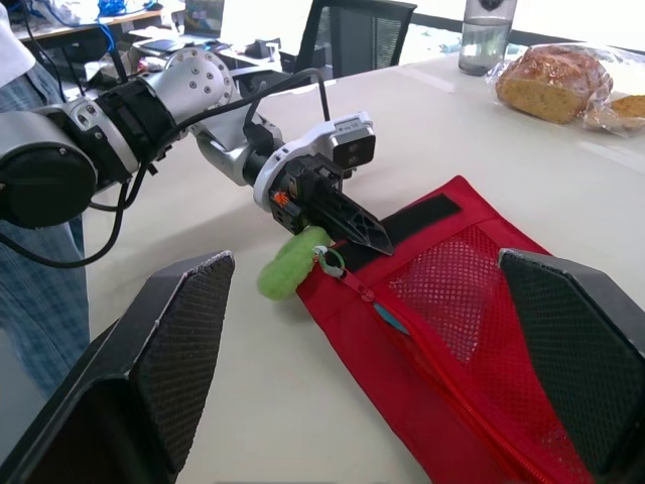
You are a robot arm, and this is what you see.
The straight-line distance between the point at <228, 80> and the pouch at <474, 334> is 280 mm.
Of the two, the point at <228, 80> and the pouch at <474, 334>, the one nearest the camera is the pouch at <474, 334>.
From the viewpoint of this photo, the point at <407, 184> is 423 mm away.
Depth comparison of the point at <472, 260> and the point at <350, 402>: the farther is the point at <472, 260>.
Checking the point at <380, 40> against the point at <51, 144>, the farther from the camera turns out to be the point at <380, 40>.
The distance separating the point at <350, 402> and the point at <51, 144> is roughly 251 mm.
